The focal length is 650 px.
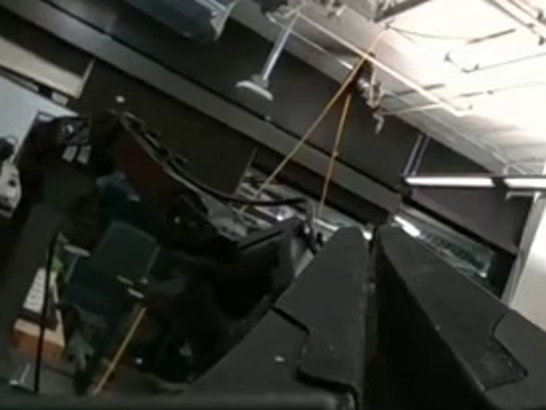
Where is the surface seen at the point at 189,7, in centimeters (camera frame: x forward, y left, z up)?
(435.9, 54.9, 131.9)

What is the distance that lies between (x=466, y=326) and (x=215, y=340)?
470mm

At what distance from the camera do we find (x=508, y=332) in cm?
6.9

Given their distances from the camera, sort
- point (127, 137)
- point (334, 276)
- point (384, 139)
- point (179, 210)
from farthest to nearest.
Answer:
1. point (384, 139)
2. point (127, 137)
3. point (179, 210)
4. point (334, 276)

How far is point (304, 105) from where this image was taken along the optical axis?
16.017 feet

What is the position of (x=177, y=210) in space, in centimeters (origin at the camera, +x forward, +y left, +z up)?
(55.8, 7.8, -0.3)

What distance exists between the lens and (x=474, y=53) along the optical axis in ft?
12.275

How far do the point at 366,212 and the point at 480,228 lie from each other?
885 millimetres

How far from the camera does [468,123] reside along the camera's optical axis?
4474 mm

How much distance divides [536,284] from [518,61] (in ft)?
6.050

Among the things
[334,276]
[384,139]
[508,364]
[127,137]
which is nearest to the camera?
[508,364]

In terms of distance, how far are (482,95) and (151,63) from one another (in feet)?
7.427

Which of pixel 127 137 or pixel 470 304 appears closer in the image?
pixel 470 304

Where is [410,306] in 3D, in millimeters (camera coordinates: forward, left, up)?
(80, -17, -12)

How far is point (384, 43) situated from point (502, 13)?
0.951 meters

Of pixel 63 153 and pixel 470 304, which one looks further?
pixel 63 153

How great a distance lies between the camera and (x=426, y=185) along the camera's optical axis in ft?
16.081

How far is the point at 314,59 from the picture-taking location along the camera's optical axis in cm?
480.3

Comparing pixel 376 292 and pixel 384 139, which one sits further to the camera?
pixel 384 139

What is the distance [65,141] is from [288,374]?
2.281ft

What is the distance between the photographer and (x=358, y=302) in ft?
0.262

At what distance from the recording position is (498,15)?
10.916ft

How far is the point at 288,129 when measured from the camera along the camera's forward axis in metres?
4.834
